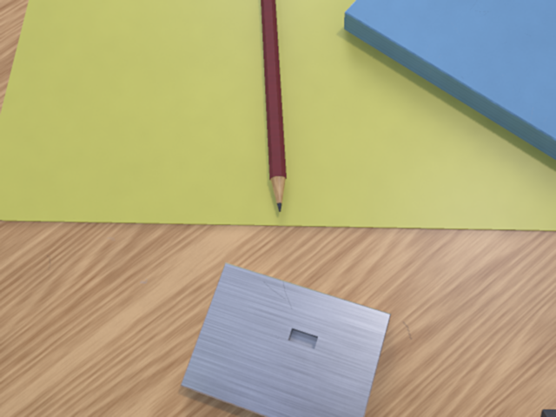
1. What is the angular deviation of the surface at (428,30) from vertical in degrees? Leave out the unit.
90
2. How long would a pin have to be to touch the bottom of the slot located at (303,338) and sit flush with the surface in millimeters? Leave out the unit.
7
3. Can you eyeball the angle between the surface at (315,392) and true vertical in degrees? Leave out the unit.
90
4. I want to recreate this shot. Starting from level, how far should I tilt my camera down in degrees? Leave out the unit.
70
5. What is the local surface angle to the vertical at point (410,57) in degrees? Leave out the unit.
1
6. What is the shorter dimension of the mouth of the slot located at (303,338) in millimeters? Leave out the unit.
5
